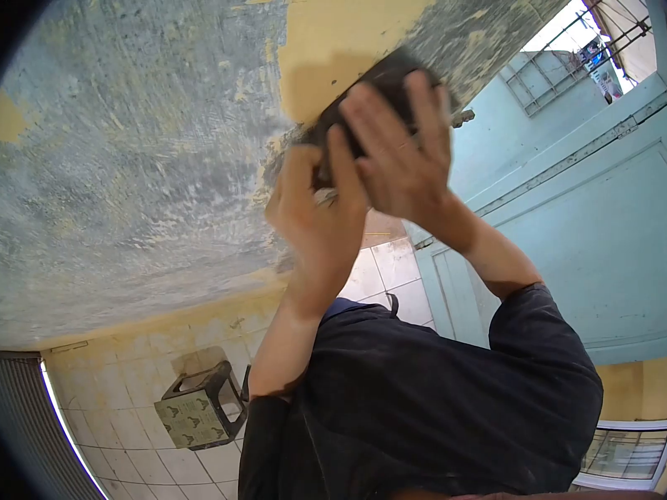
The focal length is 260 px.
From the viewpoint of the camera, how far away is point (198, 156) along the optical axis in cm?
18.1

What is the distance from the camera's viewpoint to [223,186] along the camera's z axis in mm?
243

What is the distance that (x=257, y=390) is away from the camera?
308 millimetres

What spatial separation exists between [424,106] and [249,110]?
0.435 ft

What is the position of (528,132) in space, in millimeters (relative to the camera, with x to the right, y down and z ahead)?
(868, -540, 816)

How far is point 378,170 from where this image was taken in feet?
0.696

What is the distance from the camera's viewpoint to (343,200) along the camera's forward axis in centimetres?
20.3

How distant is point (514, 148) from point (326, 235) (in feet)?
4.025

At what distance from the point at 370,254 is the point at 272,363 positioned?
1.384 metres

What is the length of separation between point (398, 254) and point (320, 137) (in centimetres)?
156.2

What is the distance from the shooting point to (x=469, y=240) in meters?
0.292

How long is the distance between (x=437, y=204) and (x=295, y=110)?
0.174 m

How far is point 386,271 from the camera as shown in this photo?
1649 mm

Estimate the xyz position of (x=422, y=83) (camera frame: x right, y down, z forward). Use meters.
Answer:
(0.065, -0.128, 0.158)

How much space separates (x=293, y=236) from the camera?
0.659ft

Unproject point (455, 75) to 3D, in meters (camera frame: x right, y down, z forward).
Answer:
(0.100, -0.150, 0.163)

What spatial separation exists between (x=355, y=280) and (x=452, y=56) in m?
1.496

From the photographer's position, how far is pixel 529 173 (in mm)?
810
